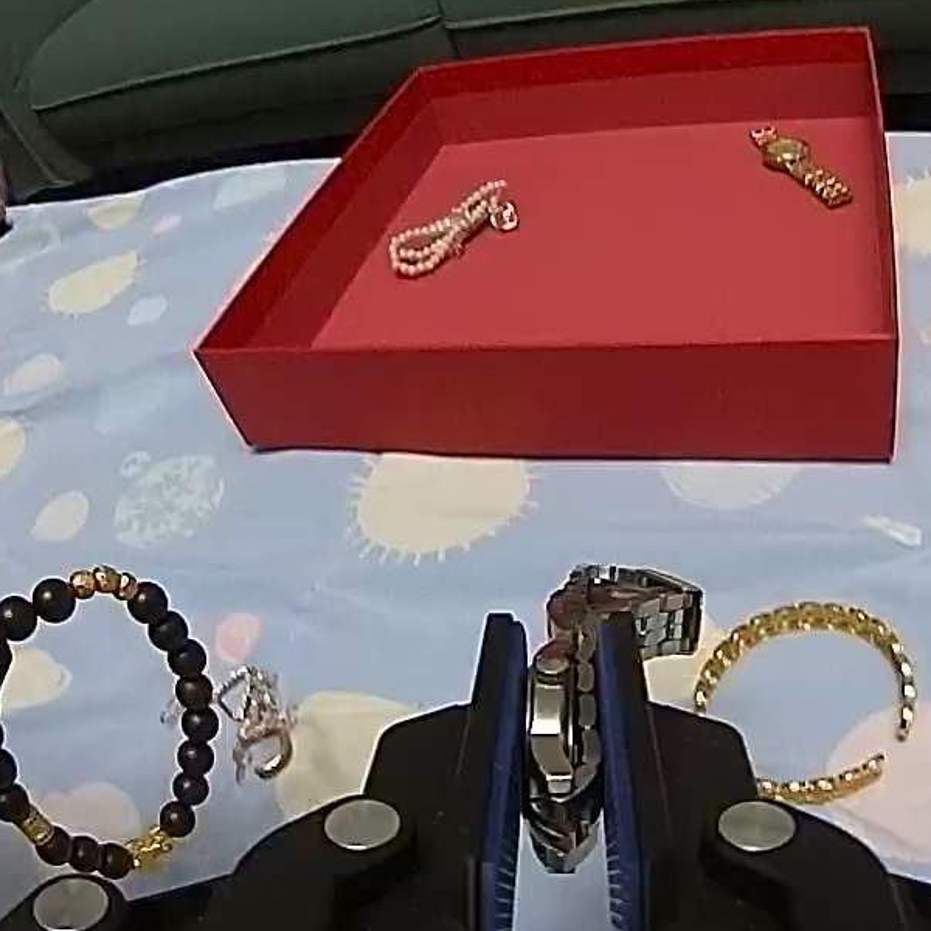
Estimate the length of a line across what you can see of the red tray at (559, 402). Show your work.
Actual span ≈ 25.6 cm
Opposite edges: (272, 245), (894, 245)
Span in pixels = 894 − 272 = 622 px
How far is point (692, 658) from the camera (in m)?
0.250
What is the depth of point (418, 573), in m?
0.295
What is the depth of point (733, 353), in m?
0.269
